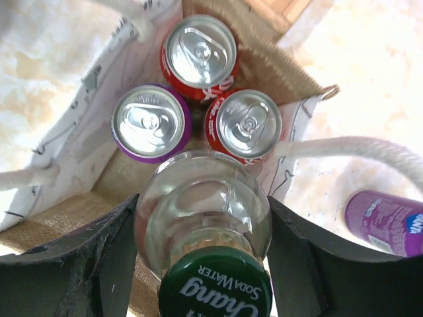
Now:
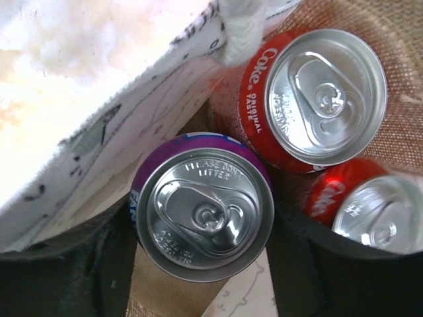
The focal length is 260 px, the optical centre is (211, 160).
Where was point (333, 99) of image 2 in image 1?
[204, 51]
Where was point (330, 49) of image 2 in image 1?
[199, 26]
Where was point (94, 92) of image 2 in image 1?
hidden
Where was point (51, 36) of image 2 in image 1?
[61, 49]
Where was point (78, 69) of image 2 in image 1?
[80, 68]
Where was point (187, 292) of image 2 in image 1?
hidden
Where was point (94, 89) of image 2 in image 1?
hidden
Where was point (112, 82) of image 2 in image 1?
hidden
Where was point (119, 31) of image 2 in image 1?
[104, 39]
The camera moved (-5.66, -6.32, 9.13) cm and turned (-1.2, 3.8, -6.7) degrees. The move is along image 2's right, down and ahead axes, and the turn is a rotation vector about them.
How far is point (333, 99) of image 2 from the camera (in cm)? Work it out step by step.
Same point in image 1: (204, 51)
Lens distortion: small
With the camera's turn undone = (204, 51) rotated by (1.2, -3.8, 6.7) degrees = (200, 43)
Shift in x = 200 − 333 = -133 px
Pixels from centre = 200 − 211 = -11 px
Depth = (focal length × move right − pixels from centre × move ahead) ÷ shift = (260 × (-5.66) − (-11) × 9.13) ÷ (-133) = (-1471.6 − (-100.43)) ÷ (-133) = -1371.17 ÷ (-133) = 10.3 cm
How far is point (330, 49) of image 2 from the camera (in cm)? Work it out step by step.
Same point in image 1: (199, 26)
Lens distortion: small
With the camera's turn undone = (199, 26) rotated by (1.2, -3.8, 6.7) degrees = (198, 17)
Shift in x = 198 − 330 = -132 px
Pixels from centre = 198 − 211 = -13 px
Depth = (focal length × move right − pixels from centre × move ahead) ÷ shift = (260 × (-5.66) − (-13) × 9.13) ÷ (-132) = (-1471.6 − (-118.69)) ÷ (-132) = -1352.91 ÷ (-132) = 10.2 cm
